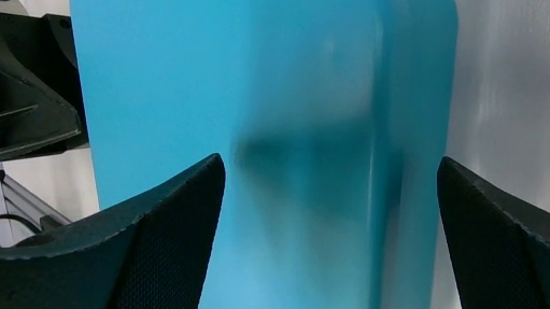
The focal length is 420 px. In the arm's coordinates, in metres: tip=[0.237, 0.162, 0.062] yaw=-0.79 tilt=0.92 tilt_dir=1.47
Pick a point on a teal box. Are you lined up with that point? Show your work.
Teal box: at (304, 67)
Going straight down, the gripper lands at: (329, 168)
Offset right in the image ≈ 0.001 m
Offset up in the image ≈ 0.037 m
Image right, in the arm's axes = (cos(yaw), sin(yaw)) = (cos(-0.79), sin(-0.79)) = (0.704, -0.710)
Image up, in the arm's axes = (-sin(yaw), cos(yaw)) = (0.710, 0.704)
Move = offset right × image right + offset up × image up = 0.001 × (0.704, -0.710) + 0.037 × (0.710, 0.704) = (0.027, 0.025) m
Target = tip + move = (0.237, 0.162) + (0.027, 0.025) = (0.264, 0.187) m
Distance to move = √(0.027² + 0.025²) = 0.037 m
Lined up (within 0.02 m)? 0.037 ≥ 0.02, so no
